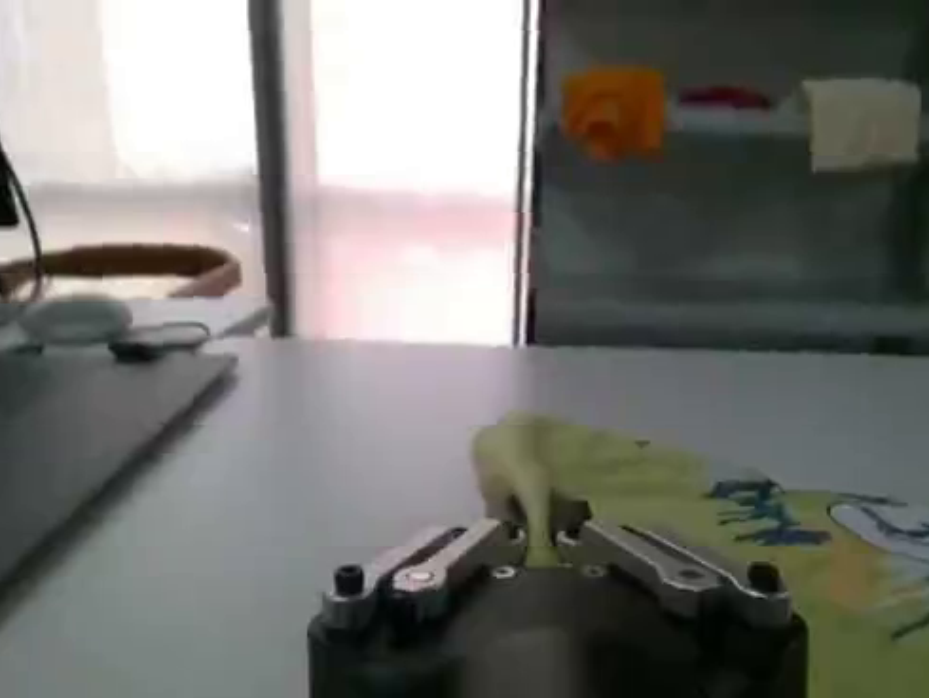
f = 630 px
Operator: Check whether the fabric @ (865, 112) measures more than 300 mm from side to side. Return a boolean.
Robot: False
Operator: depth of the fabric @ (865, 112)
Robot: Roughly 111.1 cm.
